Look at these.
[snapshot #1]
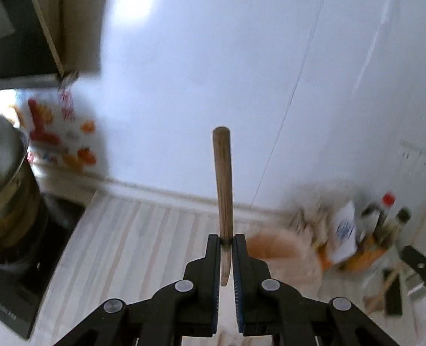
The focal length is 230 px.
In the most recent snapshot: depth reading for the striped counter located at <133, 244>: 19 inches
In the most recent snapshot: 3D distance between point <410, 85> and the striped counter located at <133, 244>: 26 inches
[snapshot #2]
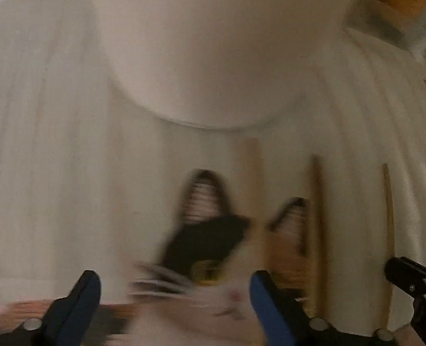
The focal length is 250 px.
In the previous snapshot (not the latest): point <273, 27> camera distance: 11 inches
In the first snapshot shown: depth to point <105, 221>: 21 inches
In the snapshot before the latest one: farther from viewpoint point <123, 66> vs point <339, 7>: point <123, 66>
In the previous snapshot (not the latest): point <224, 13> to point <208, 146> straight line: 10 inches
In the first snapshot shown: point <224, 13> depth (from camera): 11 inches
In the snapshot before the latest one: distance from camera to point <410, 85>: 11 inches
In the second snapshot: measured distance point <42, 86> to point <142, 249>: 7 inches
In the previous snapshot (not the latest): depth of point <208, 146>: 18 inches
